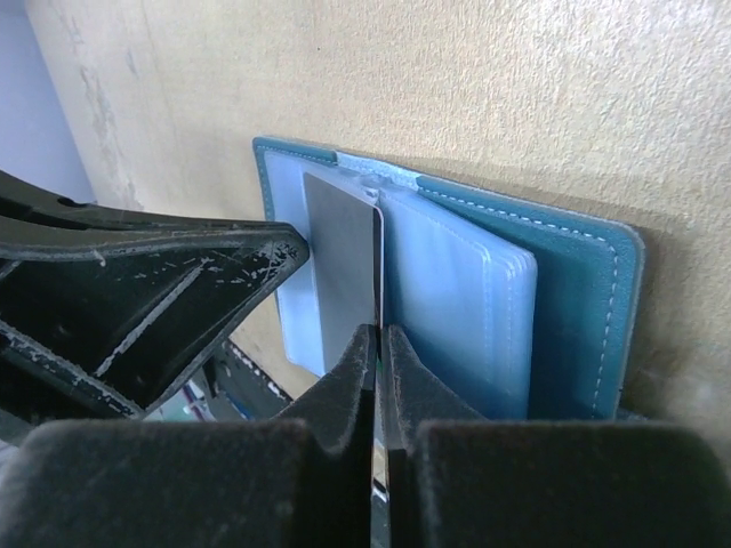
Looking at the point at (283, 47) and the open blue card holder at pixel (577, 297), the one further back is the point at (283, 47).
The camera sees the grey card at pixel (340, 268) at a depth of 17 cm.
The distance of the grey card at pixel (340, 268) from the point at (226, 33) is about 10 cm.
